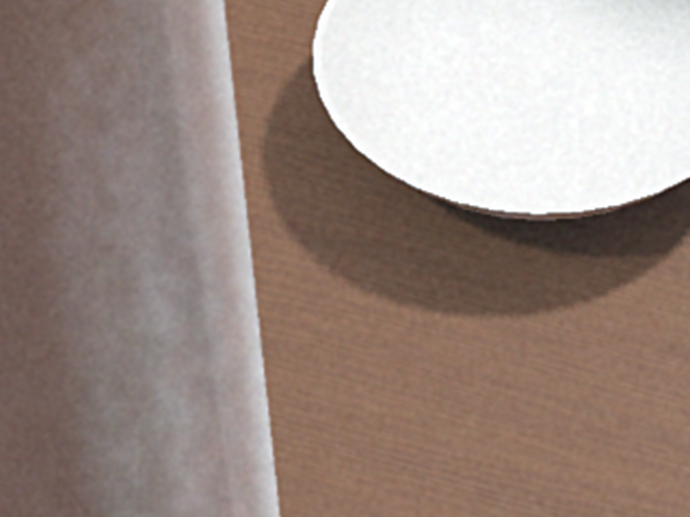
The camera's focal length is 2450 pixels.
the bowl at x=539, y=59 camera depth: 96.1cm
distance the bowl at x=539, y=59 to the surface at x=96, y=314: 66.4cm
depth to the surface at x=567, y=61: 96.0cm
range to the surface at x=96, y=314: 31.1cm
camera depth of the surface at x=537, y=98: 94.7cm
